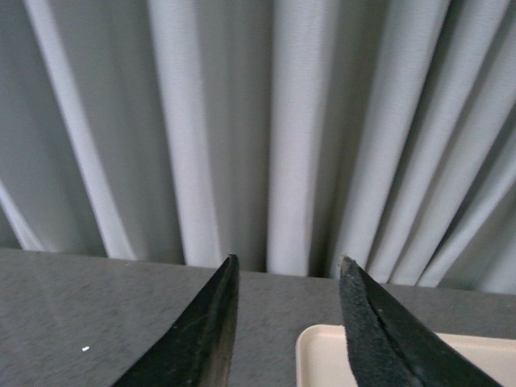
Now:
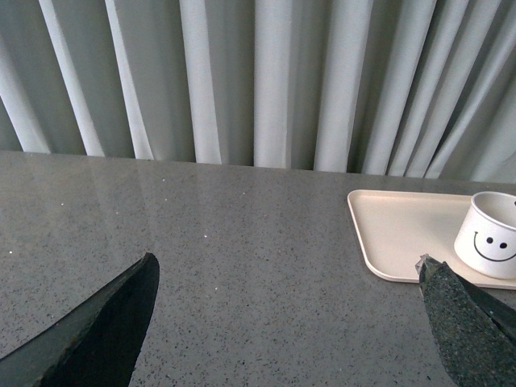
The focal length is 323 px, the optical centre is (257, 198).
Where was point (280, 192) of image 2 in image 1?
hidden
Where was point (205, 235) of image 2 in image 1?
out of view
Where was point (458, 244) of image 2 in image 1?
out of view
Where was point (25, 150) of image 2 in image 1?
out of view
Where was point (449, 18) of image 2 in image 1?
[452, 83]
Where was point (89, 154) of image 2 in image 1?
out of view
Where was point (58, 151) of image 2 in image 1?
out of view
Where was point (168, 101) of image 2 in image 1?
[56, 177]
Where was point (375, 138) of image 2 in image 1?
[345, 236]
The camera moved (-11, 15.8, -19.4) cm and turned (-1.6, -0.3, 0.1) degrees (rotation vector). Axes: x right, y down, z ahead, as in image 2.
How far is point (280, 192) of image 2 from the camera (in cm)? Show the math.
Same point in image 1: hidden, so can't triangulate
Depth by eye ≈ 60.7 cm
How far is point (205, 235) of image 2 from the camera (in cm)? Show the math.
Same point in image 1: out of view, so can't triangulate
Depth by eye ≈ 48.8 cm
